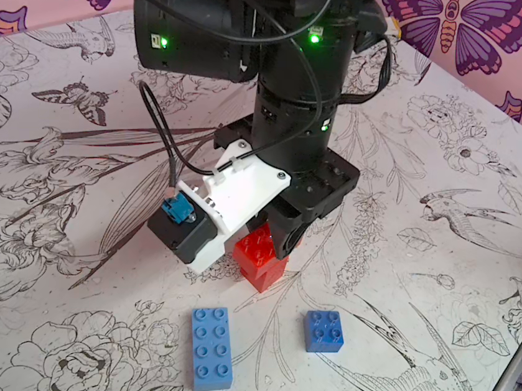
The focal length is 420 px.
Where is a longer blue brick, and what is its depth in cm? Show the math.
Position in the image: (213, 349)
Edge pixels: (211, 308), (213, 390)
Apparent span = √((213 − 211)² + (390 − 308)²) = 82 px
Physical span ≈ 6.6 cm
Distance from the camera = focal length × physical span / apparent span = 420 × 6.6 / 82 = 33.8 cm
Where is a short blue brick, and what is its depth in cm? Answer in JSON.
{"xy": [324, 330], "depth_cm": 38.6}
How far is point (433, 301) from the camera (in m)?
0.463
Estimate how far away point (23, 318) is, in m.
0.354
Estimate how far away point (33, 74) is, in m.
0.525
